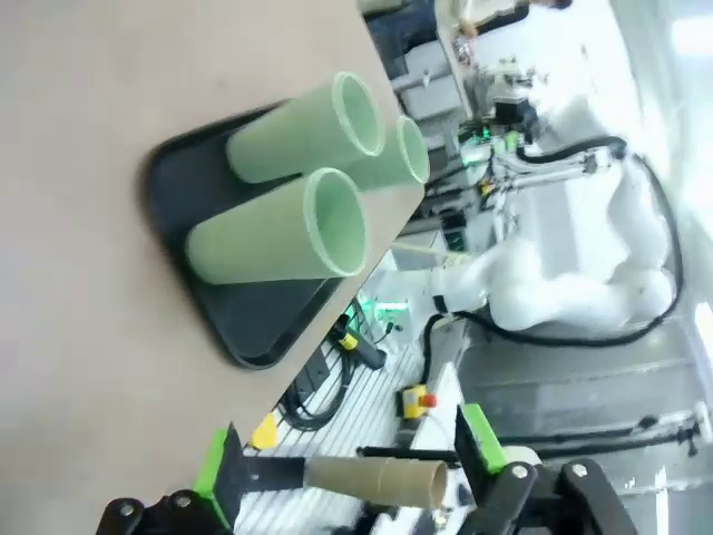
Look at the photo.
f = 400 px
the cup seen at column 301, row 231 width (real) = 7.1 centimetres.
